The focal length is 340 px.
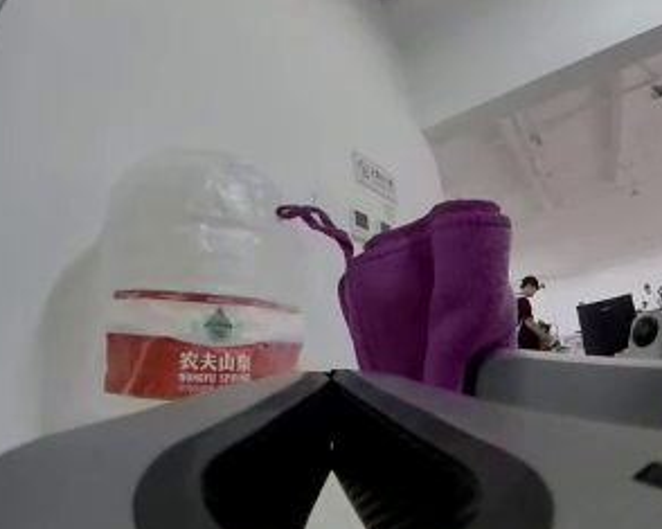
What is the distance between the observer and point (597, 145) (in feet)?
11.62

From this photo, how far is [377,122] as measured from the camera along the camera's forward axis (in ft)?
4.18

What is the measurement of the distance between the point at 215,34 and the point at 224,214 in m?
0.59

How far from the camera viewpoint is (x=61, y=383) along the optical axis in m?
0.37

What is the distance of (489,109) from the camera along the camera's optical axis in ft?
4.95

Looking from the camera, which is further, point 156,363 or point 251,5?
point 251,5

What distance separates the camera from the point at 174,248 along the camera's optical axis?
33.7cm

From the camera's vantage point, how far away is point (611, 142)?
11.476 feet

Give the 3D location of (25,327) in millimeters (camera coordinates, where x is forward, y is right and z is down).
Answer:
(345, -377, 95)

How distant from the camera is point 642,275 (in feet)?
14.23

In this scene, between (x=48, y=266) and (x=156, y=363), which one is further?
(x=48, y=266)

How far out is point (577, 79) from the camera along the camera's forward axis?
128.2cm

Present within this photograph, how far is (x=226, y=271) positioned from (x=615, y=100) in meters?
4.41

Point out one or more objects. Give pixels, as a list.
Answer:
- cloth (426, 287)

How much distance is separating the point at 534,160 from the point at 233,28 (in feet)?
14.44

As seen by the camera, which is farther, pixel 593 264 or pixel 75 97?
pixel 593 264

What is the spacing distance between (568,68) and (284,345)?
1.75 meters

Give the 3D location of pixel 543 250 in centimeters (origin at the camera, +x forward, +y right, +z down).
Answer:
(527.4, 361.3, -12.7)
